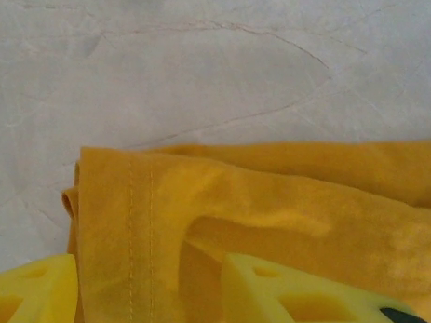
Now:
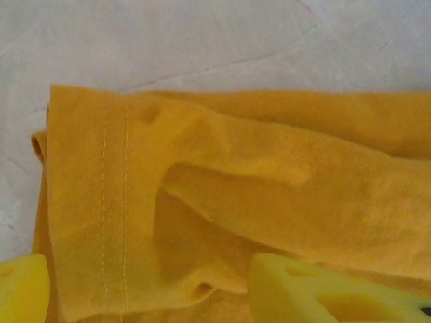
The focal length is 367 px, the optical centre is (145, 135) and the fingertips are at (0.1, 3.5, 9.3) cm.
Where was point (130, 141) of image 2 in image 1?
[155, 198]
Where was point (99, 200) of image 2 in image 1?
[126, 257]
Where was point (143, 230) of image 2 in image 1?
[169, 284]
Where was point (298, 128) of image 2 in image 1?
[317, 180]
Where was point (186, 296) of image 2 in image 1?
out of view
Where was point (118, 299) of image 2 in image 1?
out of view
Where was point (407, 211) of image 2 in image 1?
out of view
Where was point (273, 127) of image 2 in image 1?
[292, 179]
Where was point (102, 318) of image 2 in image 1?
out of view
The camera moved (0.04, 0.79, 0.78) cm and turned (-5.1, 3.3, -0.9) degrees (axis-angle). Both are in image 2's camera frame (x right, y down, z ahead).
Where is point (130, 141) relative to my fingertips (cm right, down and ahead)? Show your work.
In image 1: (155, 198)
Lens distortion: small
Corrected for the turn = (155, 198) rotated by (5.1, -3.3, 0.9) degrees = (133, 165)
Shift in y = 165 - 141 = 24 px
Pixels from centre = 165 - 135 = 30 px
Depth = (focal length × move down - pixels from centre × move ahead) / shift = (367 × 0.79 - 30 × 0.78) / 24 = (289.93 - 23.4) / 24 = 266.53 / 24 = 11.1 cm
Right of the camera = (x - centre x) × depth / focal length = (130 - 145) × 11.1 / 367 = -0.5 cm
Down from the camera = (y - centre y) × depth / focal length = (141 - 135) × 11.1 / 367 = 0.2 cm
Offset = (right, down, depth) - fingertips = (-0.5, 0.2, 11.1) - (0.1, 3.5, 9.3) = (-0.6, -3.3, 1.8) cm
Between the fingers? no
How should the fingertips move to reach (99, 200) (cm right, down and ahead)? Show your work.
In image 1: (126, 257)
Lens distortion: small
Corrected for the turn = (126, 257) rotated by (5.1, -3.3, 0.9) degrees = (104, 222)
Shift in y = 222 - 200 = 22 px
Pixels from centre = 222 - 135 = 87 px
Depth = (focal length × move down - pixels from centre × move ahead) / shift = (367 × 0.79 - 87 × 0.78) / 22 = (289.93 - 67.86) / 22 = 222.07 / 22 = 10.1 cm
Right of the camera = (x - centre x) × depth / focal length = (99 - 145) × 10.1 / 367 = -1.3 cm
Down from the camera = (y - centre y) × depth / focal length = (200 - 135) × 10.1 / 367 = 1.8 cm
Offset = (right, down, depth) - fingertips = (-1.3, 1.8, 10.1) - (0.1, 3.5, 9.3) = (-1.4, -1.7, 0.8) cm
Between the fingers? maybe
